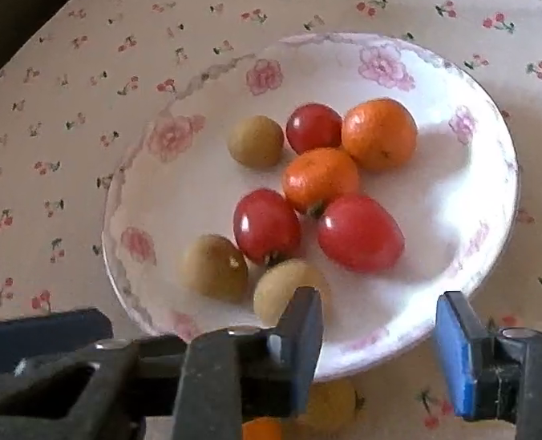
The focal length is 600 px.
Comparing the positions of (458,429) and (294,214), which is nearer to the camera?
(458,429)

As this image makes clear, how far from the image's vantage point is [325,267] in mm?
256

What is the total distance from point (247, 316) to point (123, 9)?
29.0cm

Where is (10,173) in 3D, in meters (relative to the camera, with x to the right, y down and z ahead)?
(-0.166, -0.026, 0.353)

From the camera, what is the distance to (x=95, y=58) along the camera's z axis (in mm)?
403

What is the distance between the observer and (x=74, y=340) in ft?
0.63

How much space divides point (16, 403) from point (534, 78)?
0.977 ft

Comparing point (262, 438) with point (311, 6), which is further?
point (311, 6)

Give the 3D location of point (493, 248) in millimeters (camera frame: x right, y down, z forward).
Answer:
(81, 12, 209)

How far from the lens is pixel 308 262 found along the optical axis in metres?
0.26

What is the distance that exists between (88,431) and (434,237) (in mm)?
203

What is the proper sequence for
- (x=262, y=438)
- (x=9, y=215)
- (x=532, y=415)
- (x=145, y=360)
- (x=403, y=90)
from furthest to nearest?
(x=9, y=215), (x=403, y=90), (x=262, y=438), (x=145, y=360), (x=532, y=415)

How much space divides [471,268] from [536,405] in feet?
0.48

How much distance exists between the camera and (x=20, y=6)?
454 millimetres

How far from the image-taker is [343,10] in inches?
14.23

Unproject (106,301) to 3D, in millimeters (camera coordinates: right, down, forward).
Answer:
(-82, 41, 286)

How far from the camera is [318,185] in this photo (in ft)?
0.84

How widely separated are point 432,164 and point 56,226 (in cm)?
20.4

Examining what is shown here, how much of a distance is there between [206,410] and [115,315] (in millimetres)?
216

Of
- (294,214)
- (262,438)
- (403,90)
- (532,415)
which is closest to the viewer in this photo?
(532,415)

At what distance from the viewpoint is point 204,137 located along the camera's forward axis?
0.31 metres

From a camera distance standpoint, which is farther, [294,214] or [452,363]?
[294,214]

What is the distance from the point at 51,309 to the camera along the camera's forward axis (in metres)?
0.29
